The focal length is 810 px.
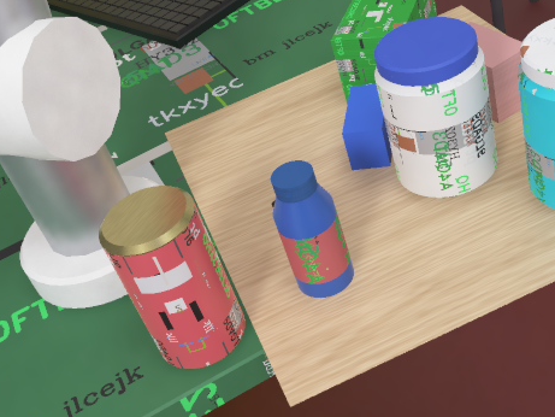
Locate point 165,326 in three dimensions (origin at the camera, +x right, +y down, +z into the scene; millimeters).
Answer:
(-75, 79, 548)

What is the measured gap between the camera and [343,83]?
764 millimetres

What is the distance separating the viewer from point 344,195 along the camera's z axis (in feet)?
2.234

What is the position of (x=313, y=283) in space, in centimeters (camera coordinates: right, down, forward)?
(2.6, 5.4, 59.1)

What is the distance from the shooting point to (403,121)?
1.976 ft

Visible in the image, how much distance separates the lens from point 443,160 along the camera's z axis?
61.4 centimetres

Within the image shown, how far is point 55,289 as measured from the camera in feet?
2.134

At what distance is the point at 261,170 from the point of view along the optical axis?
0.740 m

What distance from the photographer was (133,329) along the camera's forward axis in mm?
629

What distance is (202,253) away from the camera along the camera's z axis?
1.745 ft

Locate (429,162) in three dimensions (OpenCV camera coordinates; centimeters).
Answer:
(11.5, -3.5, 61.7)

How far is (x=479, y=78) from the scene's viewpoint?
1.926ft
